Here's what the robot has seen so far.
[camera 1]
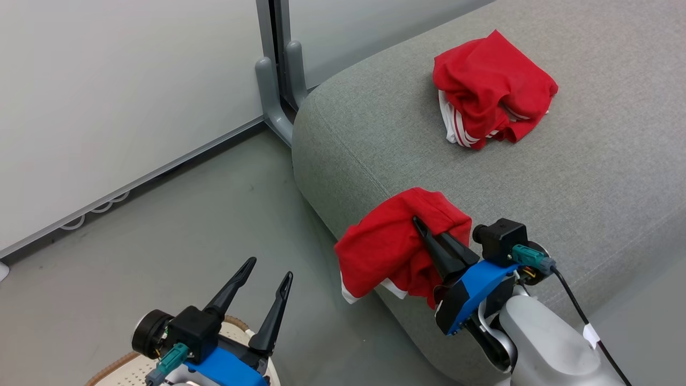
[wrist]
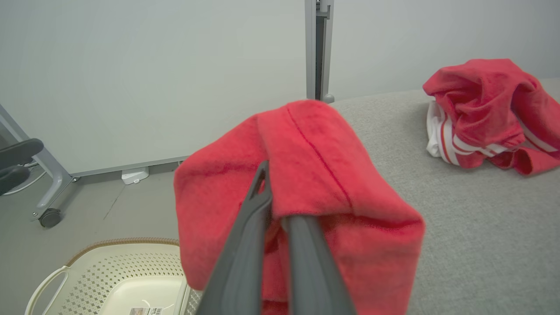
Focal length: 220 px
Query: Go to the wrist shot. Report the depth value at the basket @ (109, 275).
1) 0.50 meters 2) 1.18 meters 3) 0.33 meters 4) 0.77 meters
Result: 1) 0.50 meters
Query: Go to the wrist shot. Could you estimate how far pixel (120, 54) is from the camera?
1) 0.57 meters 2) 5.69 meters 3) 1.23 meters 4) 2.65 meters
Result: 1) 0.57 meters
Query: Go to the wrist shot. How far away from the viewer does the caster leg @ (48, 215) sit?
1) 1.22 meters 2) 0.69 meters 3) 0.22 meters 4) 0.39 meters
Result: 2) 0.69 meters
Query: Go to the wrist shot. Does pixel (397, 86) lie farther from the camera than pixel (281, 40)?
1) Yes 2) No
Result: 1) Yes
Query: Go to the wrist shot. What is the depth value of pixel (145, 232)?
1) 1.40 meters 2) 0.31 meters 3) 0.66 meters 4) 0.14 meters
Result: 3) 0.66 meters
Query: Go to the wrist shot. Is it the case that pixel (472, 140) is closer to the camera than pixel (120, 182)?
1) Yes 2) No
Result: 1) Yes
